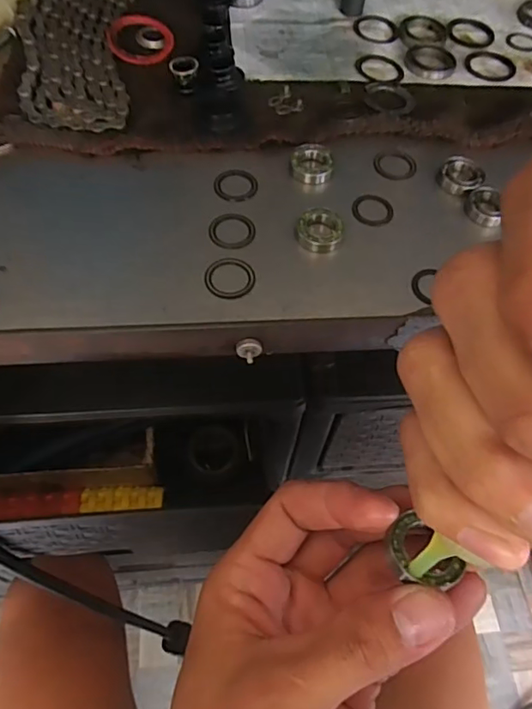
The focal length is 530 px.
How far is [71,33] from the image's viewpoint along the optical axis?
1.208ft

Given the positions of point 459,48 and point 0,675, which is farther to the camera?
point 0,675

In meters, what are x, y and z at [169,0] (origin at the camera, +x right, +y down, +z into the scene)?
(-0.072, -0.265, 0.399)

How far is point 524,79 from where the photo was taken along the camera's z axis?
381mm

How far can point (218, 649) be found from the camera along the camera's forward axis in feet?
0.634

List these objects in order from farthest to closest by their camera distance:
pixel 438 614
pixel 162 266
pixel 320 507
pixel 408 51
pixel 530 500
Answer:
pixel 408 51 > pixel 162 266 > pixel 320 507 > pixel 438 614 > pixel 530 500

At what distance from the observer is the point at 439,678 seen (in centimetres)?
53.2

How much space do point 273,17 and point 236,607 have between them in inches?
15.73

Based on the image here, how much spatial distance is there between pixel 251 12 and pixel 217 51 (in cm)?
6.9

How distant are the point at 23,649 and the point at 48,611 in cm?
3.9

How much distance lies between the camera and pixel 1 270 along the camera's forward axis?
271mm

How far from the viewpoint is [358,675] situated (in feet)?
0.554

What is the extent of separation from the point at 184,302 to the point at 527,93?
29.3 centimetres

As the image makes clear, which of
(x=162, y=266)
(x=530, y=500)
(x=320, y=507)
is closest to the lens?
(x=530, y=500)

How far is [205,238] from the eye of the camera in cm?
29.0

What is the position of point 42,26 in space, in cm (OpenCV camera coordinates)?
(-15.4, -22.6, 36.6)

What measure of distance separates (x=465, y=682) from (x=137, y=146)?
22.90 inches

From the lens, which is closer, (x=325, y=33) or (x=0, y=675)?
(x=325, y=33)

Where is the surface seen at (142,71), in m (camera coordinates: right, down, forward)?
(-0.083, -0.188, 0.355)

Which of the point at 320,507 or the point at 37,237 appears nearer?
the point at 320,507

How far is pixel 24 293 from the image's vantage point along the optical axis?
26.3cm

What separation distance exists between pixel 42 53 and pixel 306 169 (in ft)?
0.645

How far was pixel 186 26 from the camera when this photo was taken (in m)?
0.390
